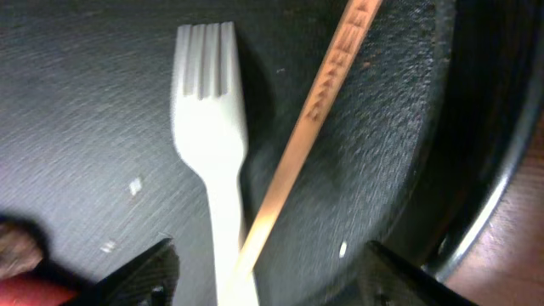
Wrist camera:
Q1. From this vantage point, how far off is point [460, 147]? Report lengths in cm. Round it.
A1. 9

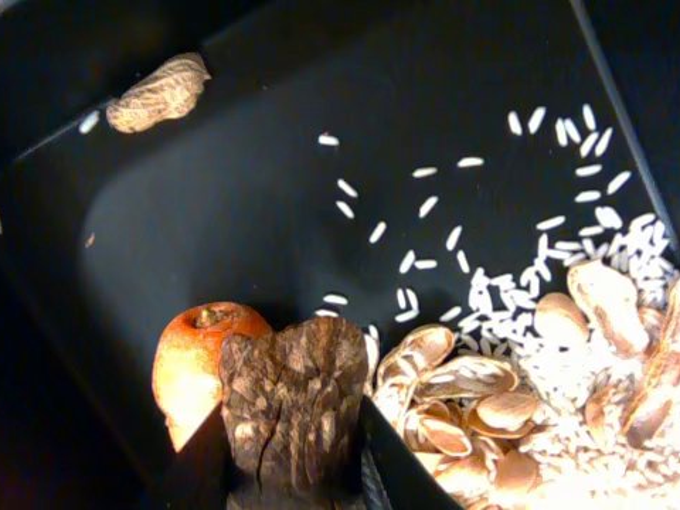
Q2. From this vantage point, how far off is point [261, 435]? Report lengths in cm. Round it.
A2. 7

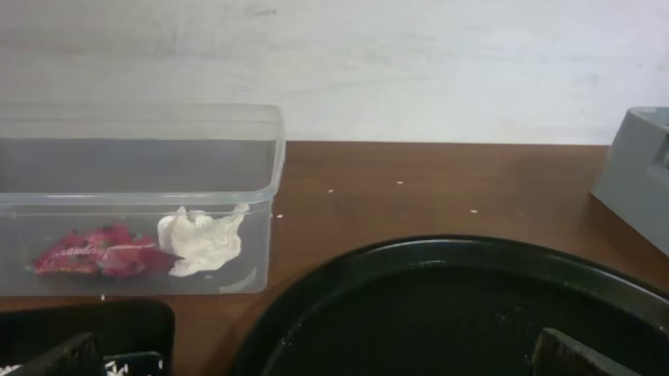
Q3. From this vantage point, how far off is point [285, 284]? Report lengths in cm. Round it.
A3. 36

